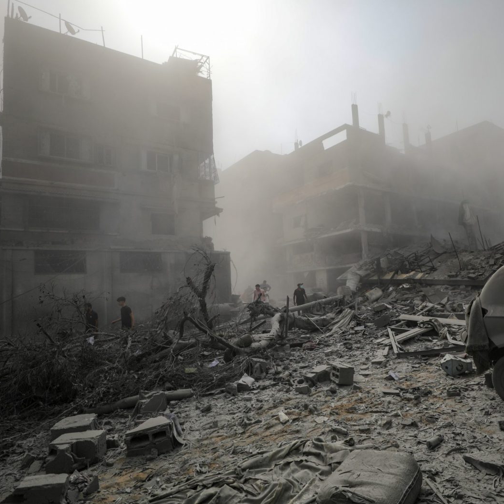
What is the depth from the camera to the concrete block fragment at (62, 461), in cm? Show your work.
Opposite edges: (45, 464), (75, 464)
Physical size parallel to the image plane ≈ 30.1 cm
Apparent size = 75 - 45 = 30 px
Focal length ≈ 350 px
Depth = focal length * physical size / apparent size = 350 * 30.1 / 30 = 351.2 cm
